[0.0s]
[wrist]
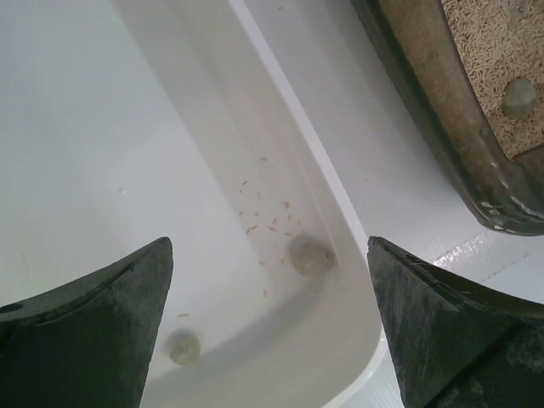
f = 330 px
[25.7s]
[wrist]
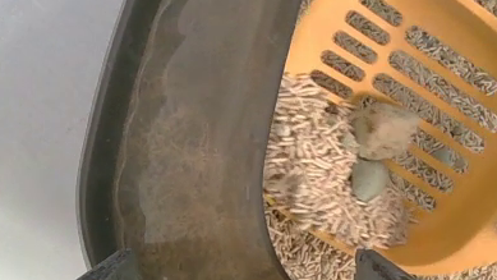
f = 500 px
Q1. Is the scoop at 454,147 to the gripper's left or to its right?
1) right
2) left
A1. 1)

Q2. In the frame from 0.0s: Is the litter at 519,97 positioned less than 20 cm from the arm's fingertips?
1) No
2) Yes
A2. 1)

